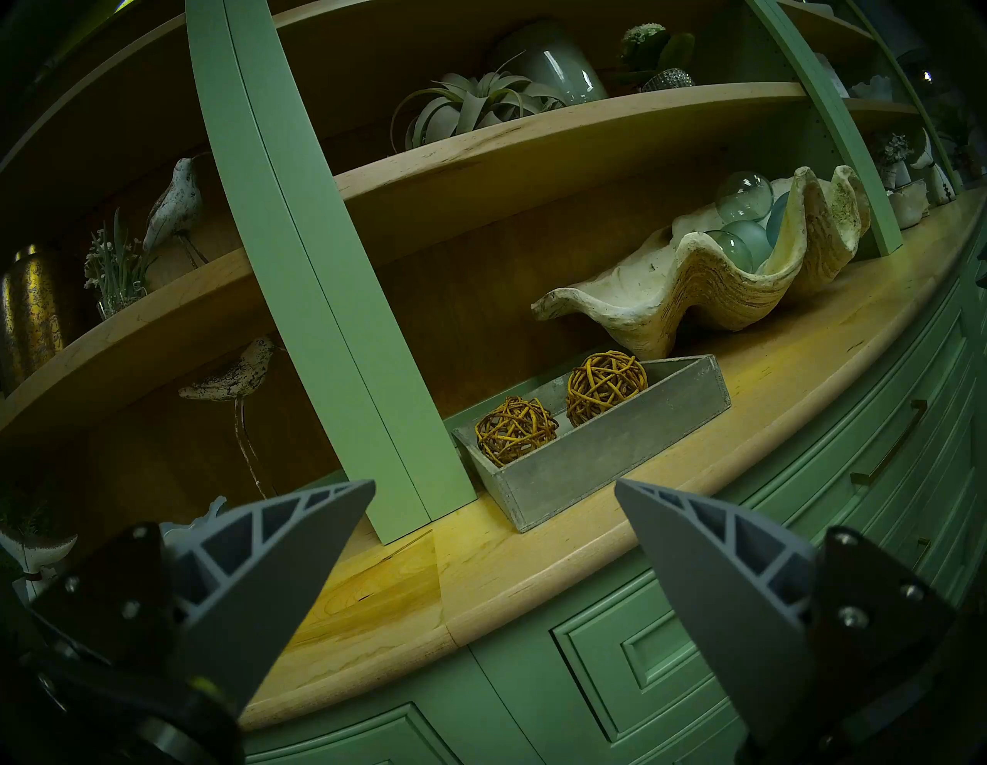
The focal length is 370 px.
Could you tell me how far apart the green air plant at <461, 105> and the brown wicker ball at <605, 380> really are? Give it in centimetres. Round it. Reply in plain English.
Approximately 40 cm.
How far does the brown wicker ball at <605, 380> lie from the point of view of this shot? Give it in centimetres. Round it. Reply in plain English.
Roughly 33 cm from the viewpoint.
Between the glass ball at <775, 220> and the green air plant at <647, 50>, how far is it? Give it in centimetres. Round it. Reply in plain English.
They're about 34 cm apart.
